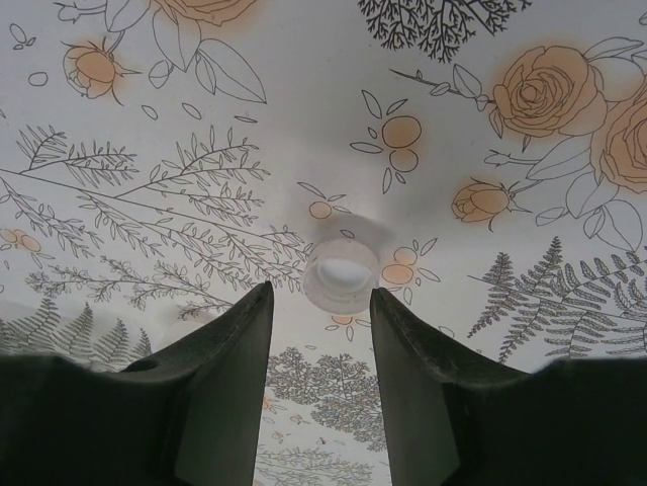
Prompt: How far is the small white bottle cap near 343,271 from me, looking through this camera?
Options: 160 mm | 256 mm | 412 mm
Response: 160 mm

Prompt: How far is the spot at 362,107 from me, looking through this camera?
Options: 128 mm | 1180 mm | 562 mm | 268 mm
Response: 128 mm

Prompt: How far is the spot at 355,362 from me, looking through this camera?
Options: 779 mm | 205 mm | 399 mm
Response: 205 mm

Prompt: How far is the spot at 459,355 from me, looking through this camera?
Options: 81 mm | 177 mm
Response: 81 mm

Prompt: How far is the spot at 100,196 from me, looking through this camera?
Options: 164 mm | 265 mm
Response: 164 mm

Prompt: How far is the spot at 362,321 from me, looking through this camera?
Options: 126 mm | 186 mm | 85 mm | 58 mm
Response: 186 mm

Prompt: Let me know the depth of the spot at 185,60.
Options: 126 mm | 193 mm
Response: 126 mm

